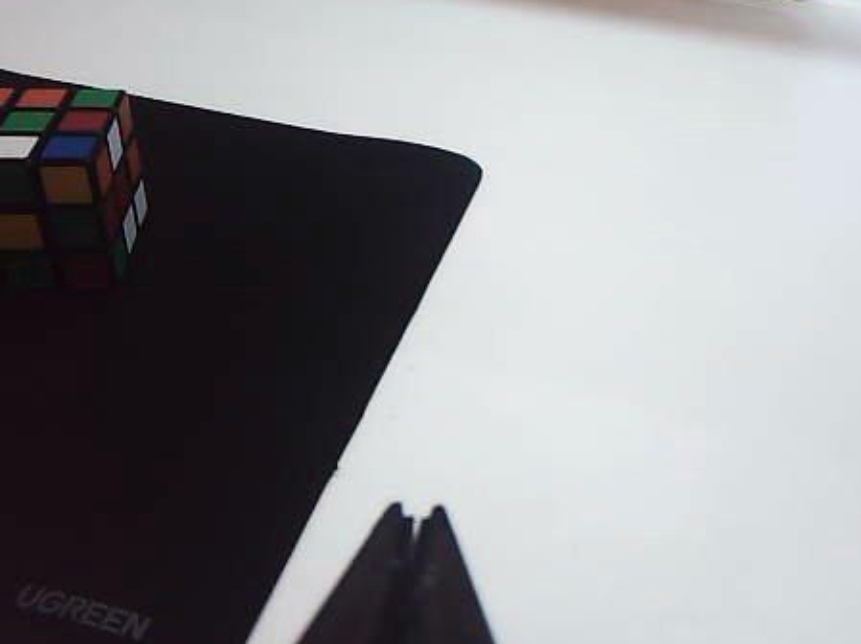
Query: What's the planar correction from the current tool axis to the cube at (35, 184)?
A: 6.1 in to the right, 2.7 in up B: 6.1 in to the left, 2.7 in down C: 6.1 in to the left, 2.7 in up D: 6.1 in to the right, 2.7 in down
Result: B: 6.1 in to the left, 2.7 in down
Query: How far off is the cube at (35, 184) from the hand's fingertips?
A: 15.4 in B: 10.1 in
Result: B: 10.1 in
